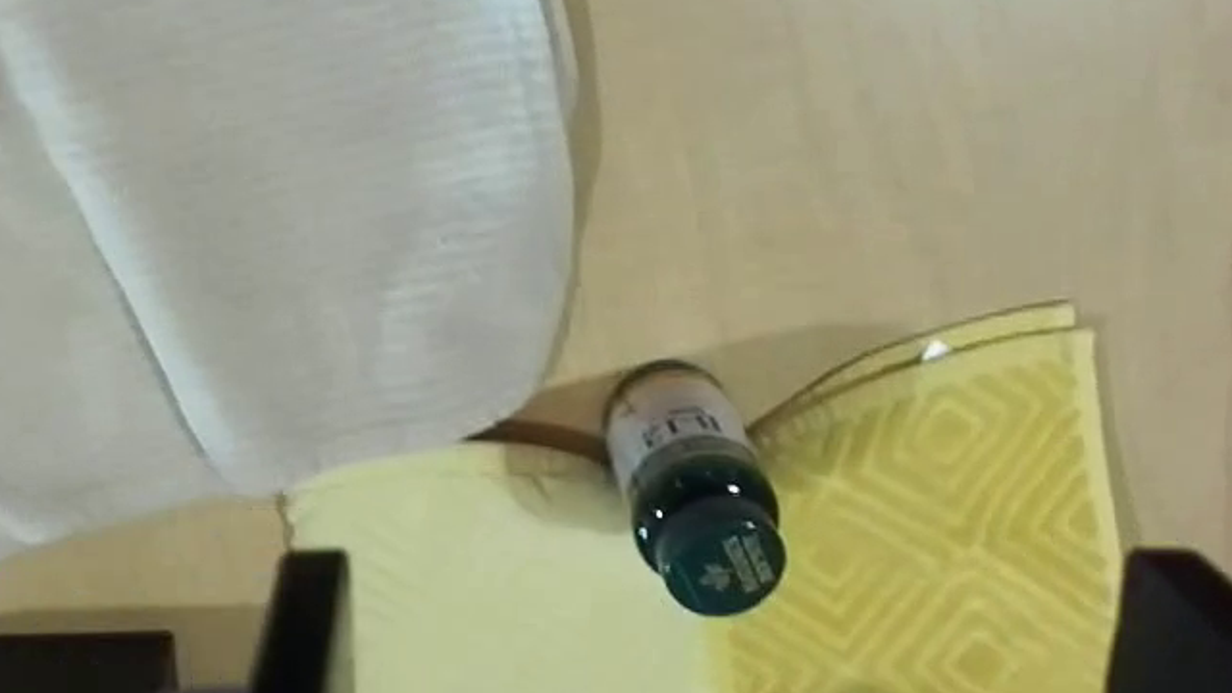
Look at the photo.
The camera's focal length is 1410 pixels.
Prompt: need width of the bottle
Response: 45mm or so.

